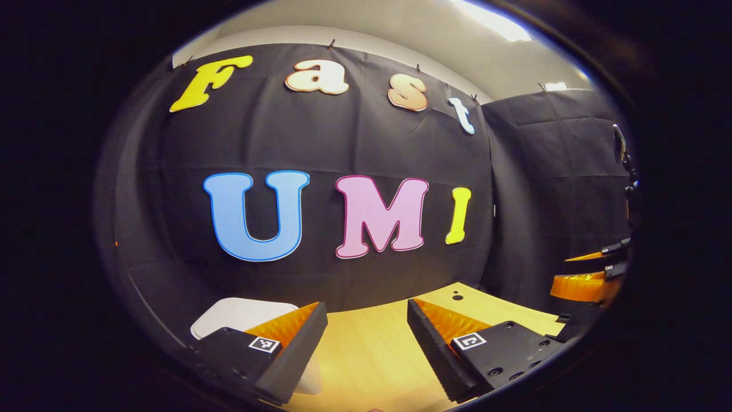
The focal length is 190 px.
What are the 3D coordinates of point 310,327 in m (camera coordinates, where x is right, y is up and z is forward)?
(-0.035, -0.085, 0.091)

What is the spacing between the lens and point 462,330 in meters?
0.072

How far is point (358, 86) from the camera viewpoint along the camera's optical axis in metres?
0.541

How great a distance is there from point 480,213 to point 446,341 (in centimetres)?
92.2

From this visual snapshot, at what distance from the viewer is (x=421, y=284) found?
76.3 centimetres

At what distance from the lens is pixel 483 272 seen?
0.890m

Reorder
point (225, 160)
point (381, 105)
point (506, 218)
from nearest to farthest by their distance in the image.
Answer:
1. point (225, 160)
2. point (381, 105)
3. point (506, 218)

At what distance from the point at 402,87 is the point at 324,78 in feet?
1.076

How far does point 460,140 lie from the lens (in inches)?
28.32

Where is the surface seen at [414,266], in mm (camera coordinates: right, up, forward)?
(207, -267, 724)

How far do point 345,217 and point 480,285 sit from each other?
3.207 feet

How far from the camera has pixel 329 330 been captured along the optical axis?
54.1cm

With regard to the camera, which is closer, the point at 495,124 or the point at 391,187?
the point at 391,187

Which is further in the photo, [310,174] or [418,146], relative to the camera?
[418,146]

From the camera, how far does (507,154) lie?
29.37 inches

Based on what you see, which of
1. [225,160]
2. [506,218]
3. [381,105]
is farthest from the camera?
[506,218]

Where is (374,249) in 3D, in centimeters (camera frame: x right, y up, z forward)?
(3.0, -15.8, 64.9)

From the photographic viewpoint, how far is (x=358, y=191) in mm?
598

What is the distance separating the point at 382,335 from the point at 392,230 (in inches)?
17.89

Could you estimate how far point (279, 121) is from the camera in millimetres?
480

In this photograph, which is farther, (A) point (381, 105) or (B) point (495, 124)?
(B) point (495, 124)

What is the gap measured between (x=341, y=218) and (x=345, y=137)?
30.8cm

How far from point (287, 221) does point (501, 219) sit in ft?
3.324
